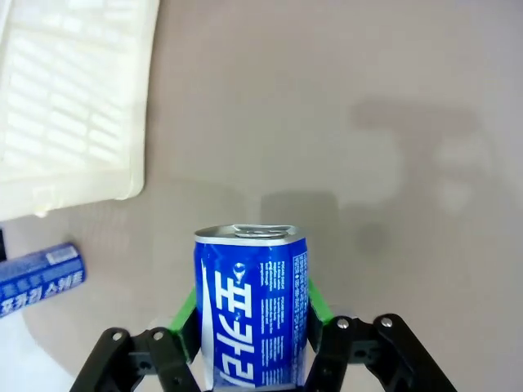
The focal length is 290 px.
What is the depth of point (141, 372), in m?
0.093
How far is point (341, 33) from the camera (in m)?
0.159
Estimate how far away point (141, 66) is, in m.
0.209
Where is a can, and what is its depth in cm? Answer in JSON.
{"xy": [249, 265], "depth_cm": 10.0}
